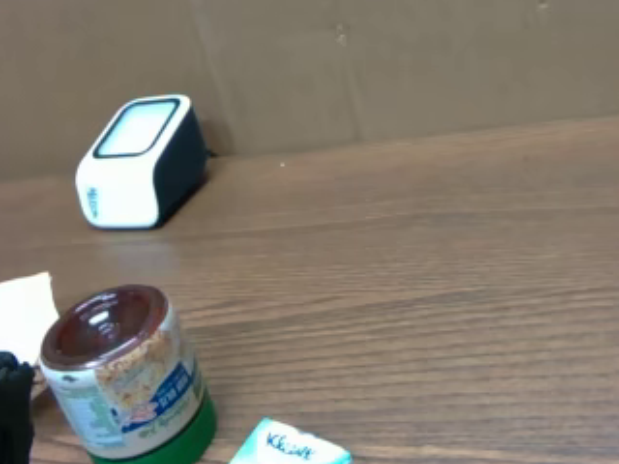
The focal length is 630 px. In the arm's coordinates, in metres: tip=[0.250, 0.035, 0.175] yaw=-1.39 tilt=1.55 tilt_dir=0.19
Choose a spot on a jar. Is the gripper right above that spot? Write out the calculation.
Jar: at (118, 364)
Where the gripper would land: below the picture
Error right in the picture ≈ -0.138 m
Error up in the picture ≈ 0.146 m
Picture right, in the arm's axes = (cos(yaw), sin(yaw)) = (cos(-1.39), sin(-1.39)) = (0.180, -0.984)
Picture up, in the arm's axes = (-sin(yaw), cos(yaw)) = (0.984, 0.180)
Move = error right · picture right + error up · picture up = -0.138 · (0.180, -0.984) + 0.146 · (0.984, 0.180) = (0.119, 0.162) m
New position = tip + move = (0.250, 0.035) + (0.119, 0.162) = (0.369, 0.197) m
Distance to move = √(0.119² + 0.162²) = 0.201 m
Lined up (within 0.02 m)? 0.201 ≥ 0.02, so no
